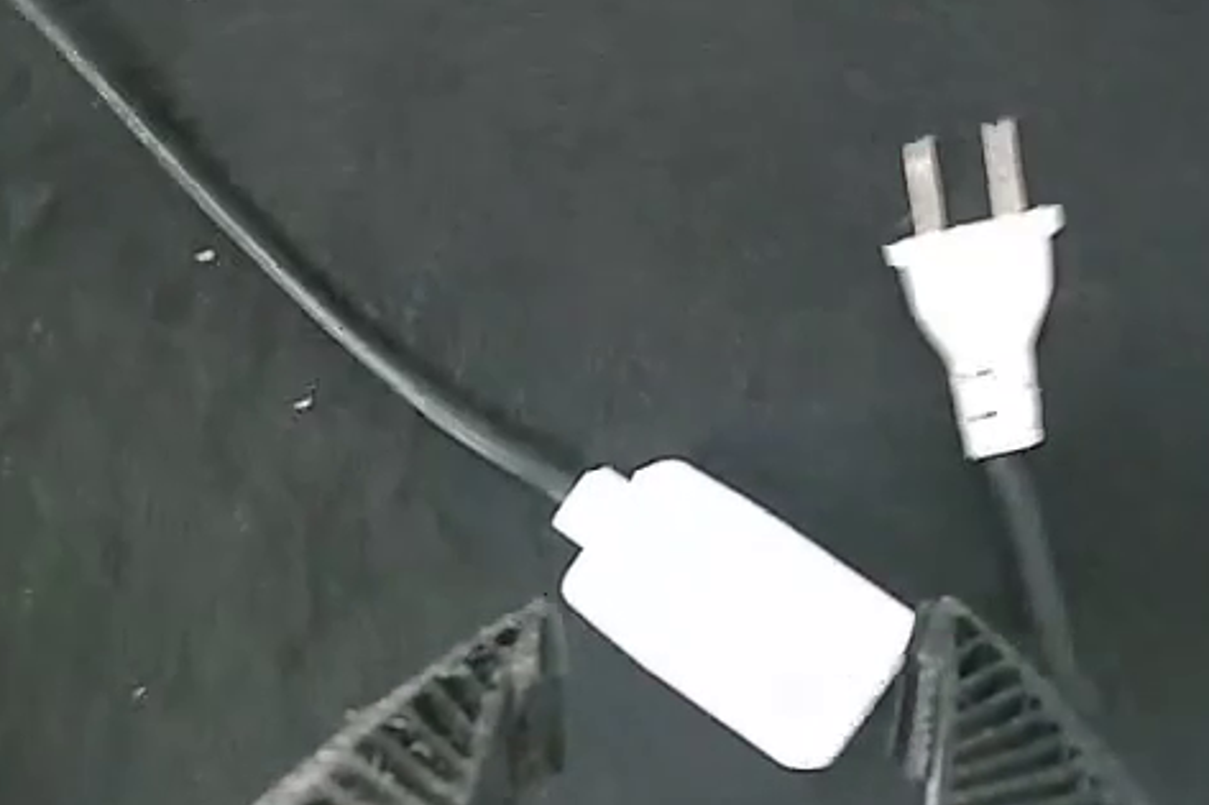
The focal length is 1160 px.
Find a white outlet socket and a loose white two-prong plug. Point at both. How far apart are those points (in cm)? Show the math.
White outlet socket: at (734, 612), depth ≈ 18.3 cm
Loose white two-prong plug: at (977, 310), depth ≈ 19.1 cm
Gap across the image ≈ 6.3 cm
Depth gap = 19.1 - 18.3 = 0.8 cm
Straight-line distance = √(gap across the image² + depth gap²) = √(6.3² + 0.8²) = 6.4 cm
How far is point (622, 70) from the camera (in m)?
0.20
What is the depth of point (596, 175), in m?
0.20
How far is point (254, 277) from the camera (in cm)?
19.8
